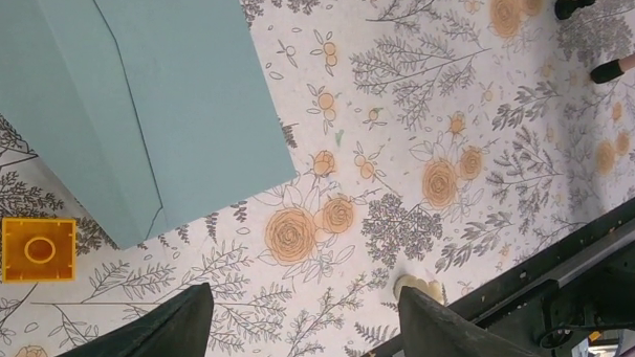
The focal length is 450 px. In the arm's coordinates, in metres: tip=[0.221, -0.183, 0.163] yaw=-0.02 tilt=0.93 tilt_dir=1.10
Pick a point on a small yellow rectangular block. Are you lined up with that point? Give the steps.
Small yellow rectangular block: pixel (38, 238)
Going straight down, the gripper lands at: (182, 252)
Offset right in the picture ≈ -0.077 m
Offset up in the picture ≈ 0.013 m
Picture right, in the arm's axes = (cos(yaw), sin(yaw)) = (cos(-0.02), sin(-0.02)) = (1.000, -0.020)
Picture up, in the arm's axes = (-sin(yaw), cos(yaw)) = (0.020, 1.000)
Move = offset right · picture right + offset up · picture up = -0.077 · (1.000, -0.020) + 0.013 · (0.020, 1.000) = (-0.077, 0.015) m
New position = tip + move = (0.221, -0.183) + (-0.077, 0.015) = (0.144, -0.168) m
Length of the move = √((-0.077)² + 0.015²) = 0.078 m
Lined up (within 0.02 m)? 0.078 ≥ 0.02, so no
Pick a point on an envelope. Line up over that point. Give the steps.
Envelope: pixel (112, 65)
Going straight down, the gripper lands at: (182, 252)
Offset right in the picture ≈ -0.039 m
Offset up in the picture ≈ 0.108 m
Picture right, in the arm's axes = (cos(yaw), sin(yaw)) = (cos(-0.02), sin(-0.02)) = (1.000, -0.020)
Picture up, in the arm's axes = (-sin(yaw), cos(yaw)) = (0.020, 1.000)
Move = offset right · picture right + offset up · picture up = -0.039 · (1.000, -0.020) + 0.108 · (0.020, 1.000) = (-0.037, 0.109) m
New position = tip + move = (0.221, -0.183) + (-0.037, 0.109) = (0.184, -0.074) m
Length of the move = √((-0.037)² + 0.109²) = 0.115 m
Lined up before the move (within 0.02 m)? 0.115 ≥ 0.02, so no
